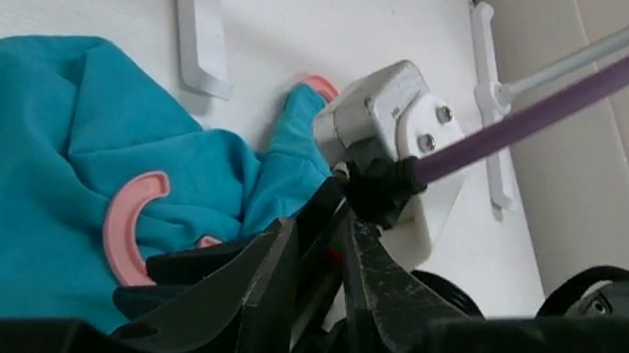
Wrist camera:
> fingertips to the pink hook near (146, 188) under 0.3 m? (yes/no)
yes
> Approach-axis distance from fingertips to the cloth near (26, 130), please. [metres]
0.105
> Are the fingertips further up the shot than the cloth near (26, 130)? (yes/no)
no
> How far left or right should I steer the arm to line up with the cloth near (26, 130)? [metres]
0.152 left
